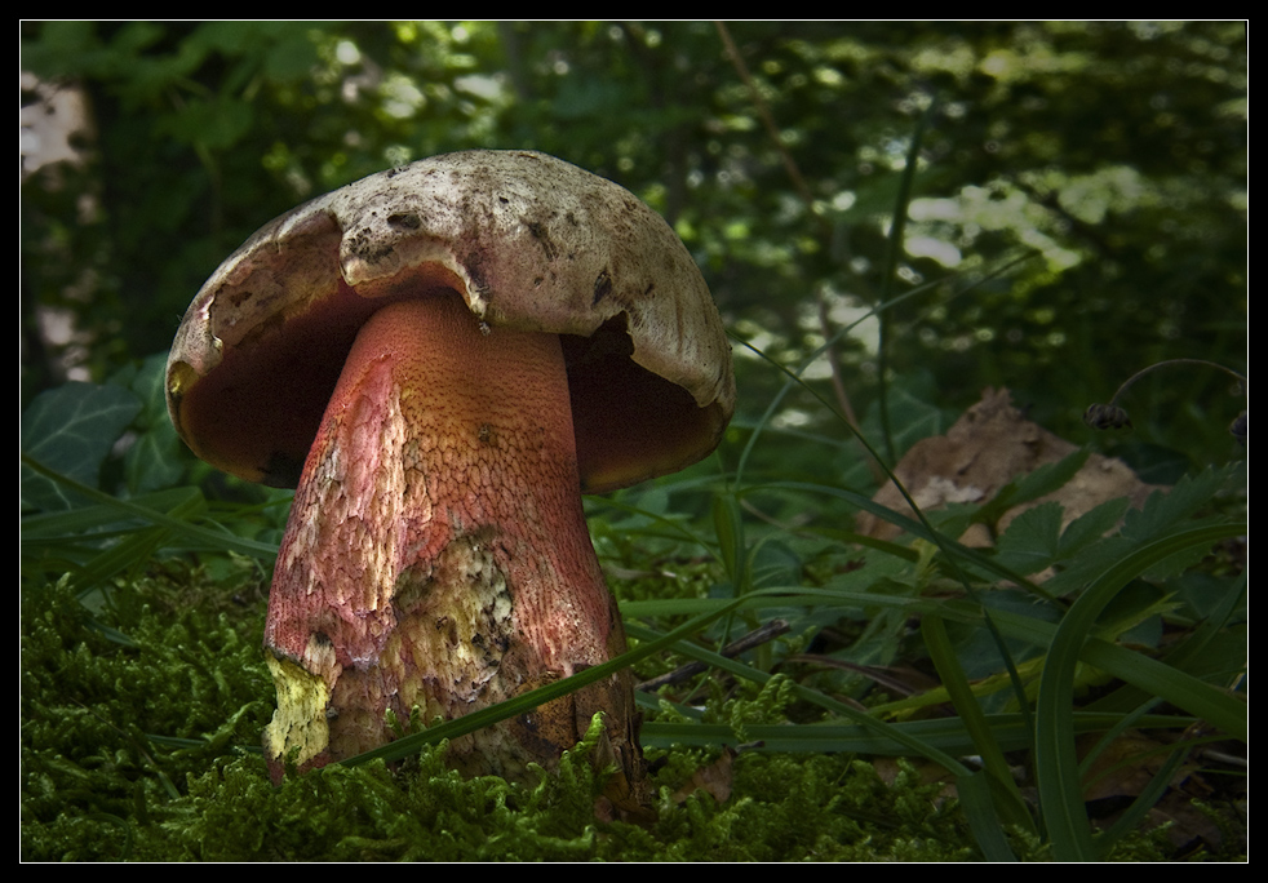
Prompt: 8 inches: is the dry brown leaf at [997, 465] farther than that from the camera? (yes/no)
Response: Yes

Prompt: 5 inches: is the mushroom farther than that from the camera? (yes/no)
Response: Yes

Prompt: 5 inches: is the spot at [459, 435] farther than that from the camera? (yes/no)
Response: Yes

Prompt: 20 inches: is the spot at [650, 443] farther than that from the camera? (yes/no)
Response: No

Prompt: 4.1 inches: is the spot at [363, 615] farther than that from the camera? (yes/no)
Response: Yes

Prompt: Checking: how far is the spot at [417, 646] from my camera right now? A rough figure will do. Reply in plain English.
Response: The camera sees the spot at [417, 646] at a depth of 9 inches.

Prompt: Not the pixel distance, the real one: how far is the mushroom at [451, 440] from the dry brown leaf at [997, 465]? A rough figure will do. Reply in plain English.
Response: Taking depth into account, the mushroom at [451, 440] and the dry brown leaf at [997, 465] are 10 inches apart.

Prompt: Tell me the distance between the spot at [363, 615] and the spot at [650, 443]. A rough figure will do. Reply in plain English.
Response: Between the spot at [363, 615] and the spot at [650, 443], the distance is 4 inches.

